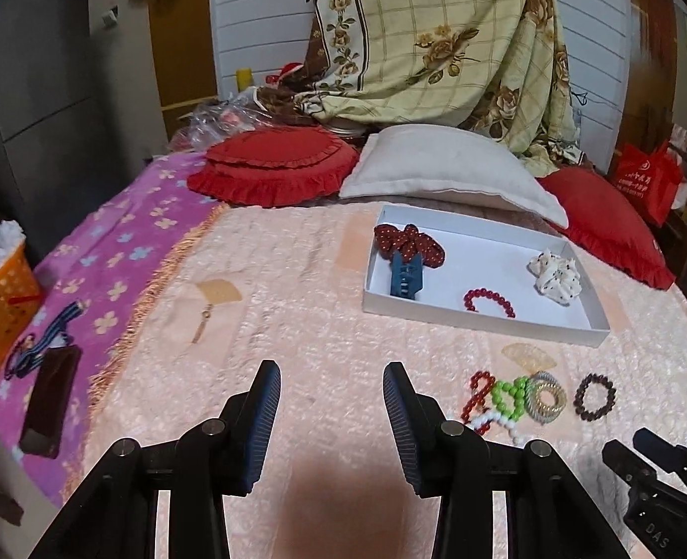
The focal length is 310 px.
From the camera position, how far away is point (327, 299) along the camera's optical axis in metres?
0.361

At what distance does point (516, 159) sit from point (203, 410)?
66.7 cm

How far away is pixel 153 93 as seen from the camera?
3.518 ft

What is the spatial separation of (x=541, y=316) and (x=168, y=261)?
1.783ft

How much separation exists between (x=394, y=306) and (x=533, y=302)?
0.673 ft

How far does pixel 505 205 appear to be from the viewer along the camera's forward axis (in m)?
0.488

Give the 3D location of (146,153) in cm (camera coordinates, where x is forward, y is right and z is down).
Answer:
(129.9, -104.0, -69.5)

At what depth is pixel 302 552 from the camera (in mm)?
159

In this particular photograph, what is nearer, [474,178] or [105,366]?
[105,366]

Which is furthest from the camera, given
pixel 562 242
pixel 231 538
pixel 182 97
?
pixel 182 97

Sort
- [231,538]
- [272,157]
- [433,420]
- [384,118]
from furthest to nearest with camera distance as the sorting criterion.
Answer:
1. [384,118]
2. [272,157]
3. [231,538]
4. [433,420]

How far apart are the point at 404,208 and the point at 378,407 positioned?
0.320m

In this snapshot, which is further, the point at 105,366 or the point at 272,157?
the point at 272,157

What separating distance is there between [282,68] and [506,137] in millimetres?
883

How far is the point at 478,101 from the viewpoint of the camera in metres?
0.849

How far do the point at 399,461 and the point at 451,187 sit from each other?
42.5 centimetres

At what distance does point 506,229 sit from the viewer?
0.452 metres

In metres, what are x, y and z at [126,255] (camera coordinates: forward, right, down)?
(0.438, -0.375, -0.048)

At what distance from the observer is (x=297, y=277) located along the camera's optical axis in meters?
0.391

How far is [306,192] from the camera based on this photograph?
0.513 metres

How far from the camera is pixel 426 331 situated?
12.89 inches

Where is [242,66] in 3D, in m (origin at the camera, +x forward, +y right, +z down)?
(1.004, -0.403, -0.896)

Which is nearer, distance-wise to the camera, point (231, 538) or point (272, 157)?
point (231, 538)
